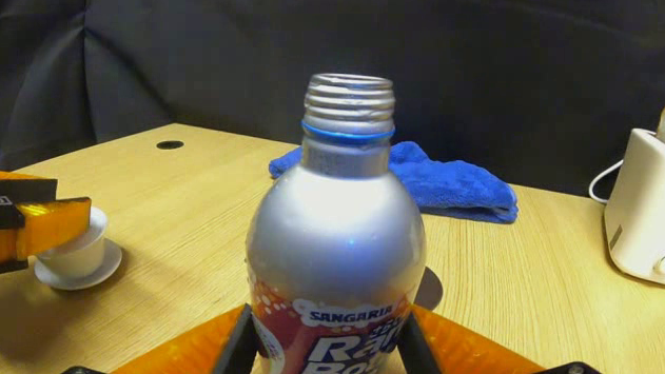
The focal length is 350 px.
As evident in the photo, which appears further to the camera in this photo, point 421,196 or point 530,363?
point 421,196

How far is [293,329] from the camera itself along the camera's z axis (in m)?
0.10

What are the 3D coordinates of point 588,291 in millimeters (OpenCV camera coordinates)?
(234, 113, 230)

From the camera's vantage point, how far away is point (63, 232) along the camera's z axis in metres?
0.18

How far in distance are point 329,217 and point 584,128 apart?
17.37 inches

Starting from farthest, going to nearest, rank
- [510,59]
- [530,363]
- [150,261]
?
[510,59] → [150,261] → [530,363]

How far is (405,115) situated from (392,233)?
39.6 centimetres

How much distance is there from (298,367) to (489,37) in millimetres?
425

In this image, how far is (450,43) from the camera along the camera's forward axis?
37.5 centimetres

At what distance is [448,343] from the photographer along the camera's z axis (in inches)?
4.25

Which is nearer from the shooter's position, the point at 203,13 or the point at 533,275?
the point at 533,275

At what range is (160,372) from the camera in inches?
3.36

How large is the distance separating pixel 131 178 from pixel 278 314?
423 millimetres

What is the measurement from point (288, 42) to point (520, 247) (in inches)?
17.54

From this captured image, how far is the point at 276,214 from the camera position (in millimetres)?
92

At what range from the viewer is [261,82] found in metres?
0.53

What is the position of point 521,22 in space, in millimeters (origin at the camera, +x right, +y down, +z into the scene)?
(232, -221, 318)

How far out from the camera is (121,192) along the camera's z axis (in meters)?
0.38

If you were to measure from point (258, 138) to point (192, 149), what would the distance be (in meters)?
0.12

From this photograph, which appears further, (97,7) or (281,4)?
(97,7)

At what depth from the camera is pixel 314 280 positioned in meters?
0.09

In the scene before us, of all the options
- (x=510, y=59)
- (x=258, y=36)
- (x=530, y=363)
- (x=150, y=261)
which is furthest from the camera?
(x=258, y=36)

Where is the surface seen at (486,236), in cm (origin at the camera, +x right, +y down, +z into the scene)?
(16.3, 6.1, 33.0)
